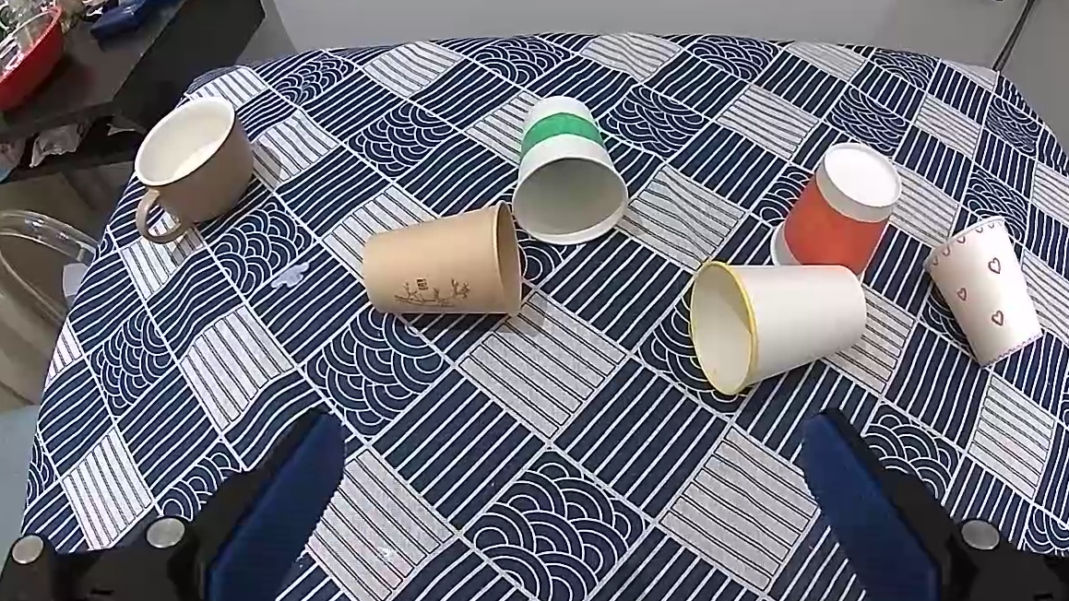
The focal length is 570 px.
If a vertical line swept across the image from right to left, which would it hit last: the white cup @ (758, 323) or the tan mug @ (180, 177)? the tan mug
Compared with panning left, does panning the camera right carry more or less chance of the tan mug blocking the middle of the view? less
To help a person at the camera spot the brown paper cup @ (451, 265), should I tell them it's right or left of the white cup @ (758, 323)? left
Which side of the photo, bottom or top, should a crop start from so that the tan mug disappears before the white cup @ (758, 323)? top
